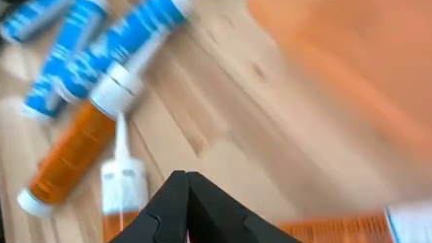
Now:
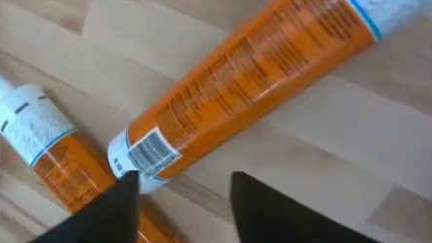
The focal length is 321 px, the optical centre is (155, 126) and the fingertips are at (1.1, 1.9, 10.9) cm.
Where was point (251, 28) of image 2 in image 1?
[320, 223]
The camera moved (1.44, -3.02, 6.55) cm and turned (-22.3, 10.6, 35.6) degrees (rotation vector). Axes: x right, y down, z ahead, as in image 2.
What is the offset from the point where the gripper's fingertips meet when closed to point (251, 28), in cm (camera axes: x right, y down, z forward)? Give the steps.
Same point in image 1: (320, 223)
Lens distortion: small, but the parallax is too slight for a reliable depth
Depth by eye ≈ 15.6 cm
Right of the camera = (x − centre x) × depth ÷ focal length = (251 − 155) × 15.6 ÷ 321 = 4.7 cm
Down from the camera = (y − centre y) × depth ÷ focal length = (28 − 126) × 15.6 ÷ 321 = -4.8 cm
Offset = (right, down, depth) − fingertips = (4.7, -4.8, 15.6) − (1.1, 1.9, 10.9) = (3.6, -6.7, 4.7) cm
Between the fingers? no
